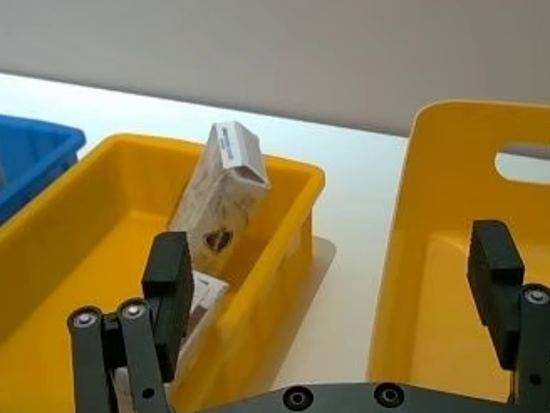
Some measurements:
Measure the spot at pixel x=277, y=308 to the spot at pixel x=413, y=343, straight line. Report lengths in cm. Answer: Looks like 9.1 centimeters.
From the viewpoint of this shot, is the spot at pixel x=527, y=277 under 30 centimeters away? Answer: no
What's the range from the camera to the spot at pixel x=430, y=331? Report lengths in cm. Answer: The depth is 44.5 centimeters.
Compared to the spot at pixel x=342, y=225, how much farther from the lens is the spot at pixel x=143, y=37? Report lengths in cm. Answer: Depth difference is 16.5 centimeters.
